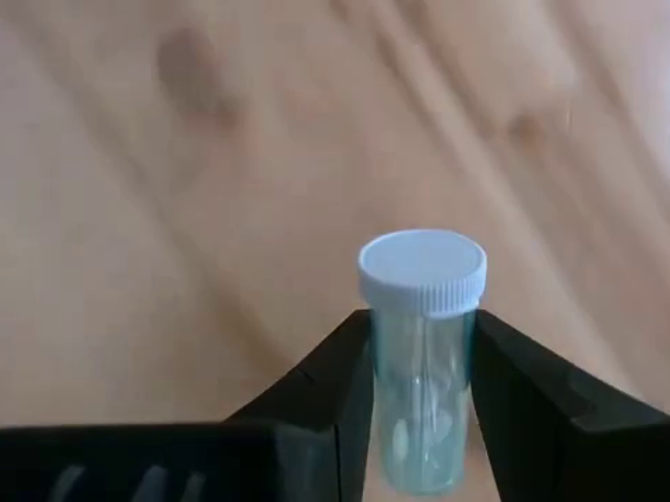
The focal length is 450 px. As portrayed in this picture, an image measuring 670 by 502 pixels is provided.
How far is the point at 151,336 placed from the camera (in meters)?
0.134

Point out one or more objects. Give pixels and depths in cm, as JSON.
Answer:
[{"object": "pale teal bottle", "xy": [418, 377], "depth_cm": 9.5}]

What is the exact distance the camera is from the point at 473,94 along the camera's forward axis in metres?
0.143

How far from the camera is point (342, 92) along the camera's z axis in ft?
0.462

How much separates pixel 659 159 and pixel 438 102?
8.2cm

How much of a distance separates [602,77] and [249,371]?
0.151 metres

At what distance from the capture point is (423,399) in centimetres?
9.6

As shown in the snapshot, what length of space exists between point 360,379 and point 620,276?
0.376 feet

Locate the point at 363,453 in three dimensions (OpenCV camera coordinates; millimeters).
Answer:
(5, 38, 84)

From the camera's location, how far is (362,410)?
3.12 inches

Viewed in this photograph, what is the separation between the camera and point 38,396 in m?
0.131

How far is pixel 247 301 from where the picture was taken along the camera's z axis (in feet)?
0.446

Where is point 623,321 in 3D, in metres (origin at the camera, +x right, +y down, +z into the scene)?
(0.097, 0.024, 0.143)

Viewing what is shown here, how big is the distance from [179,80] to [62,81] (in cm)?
3.2

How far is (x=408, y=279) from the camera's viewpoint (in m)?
0.092
